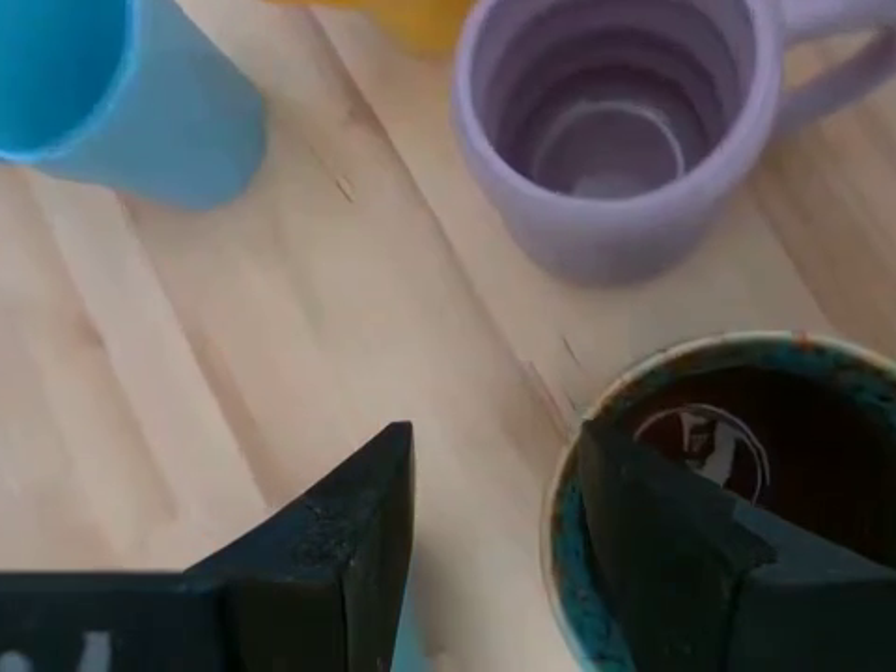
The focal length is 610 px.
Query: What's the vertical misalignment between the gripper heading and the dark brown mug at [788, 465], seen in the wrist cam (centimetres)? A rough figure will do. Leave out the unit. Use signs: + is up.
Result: -6
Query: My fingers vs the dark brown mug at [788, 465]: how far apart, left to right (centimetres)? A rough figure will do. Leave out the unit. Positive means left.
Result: -11
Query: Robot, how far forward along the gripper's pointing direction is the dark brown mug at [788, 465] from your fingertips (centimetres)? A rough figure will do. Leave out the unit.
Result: 9
